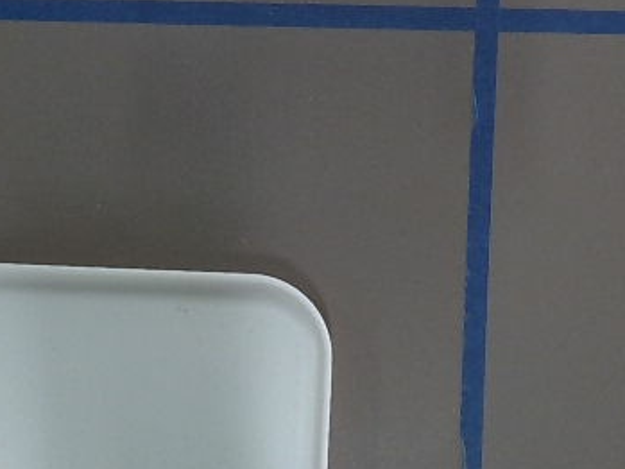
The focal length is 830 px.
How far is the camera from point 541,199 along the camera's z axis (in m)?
0.36

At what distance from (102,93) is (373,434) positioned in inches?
7.46

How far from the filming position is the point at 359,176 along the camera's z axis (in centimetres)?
35.8

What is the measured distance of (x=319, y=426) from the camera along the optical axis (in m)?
0.36

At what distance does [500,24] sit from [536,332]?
0.437ft

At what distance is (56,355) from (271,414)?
9.7 centimetres

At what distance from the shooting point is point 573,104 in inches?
14.06

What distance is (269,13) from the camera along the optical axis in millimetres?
358

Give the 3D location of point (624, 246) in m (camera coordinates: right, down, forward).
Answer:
(0.134, 0.005, 0.358)

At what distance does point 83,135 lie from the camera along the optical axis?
35.9 centimetres

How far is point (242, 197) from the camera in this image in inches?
14.14

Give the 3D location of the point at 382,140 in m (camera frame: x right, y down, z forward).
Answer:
(0.030, -0.040, 0.358)

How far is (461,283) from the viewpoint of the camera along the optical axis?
359 mm

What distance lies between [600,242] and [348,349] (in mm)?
118

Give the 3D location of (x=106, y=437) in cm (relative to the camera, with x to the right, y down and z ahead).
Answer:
(-9.0, 8.9, 35.8)

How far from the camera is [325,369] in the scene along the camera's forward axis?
355 millimetres

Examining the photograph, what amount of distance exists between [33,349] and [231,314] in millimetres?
89

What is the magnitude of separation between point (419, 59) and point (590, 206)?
9.7 cm
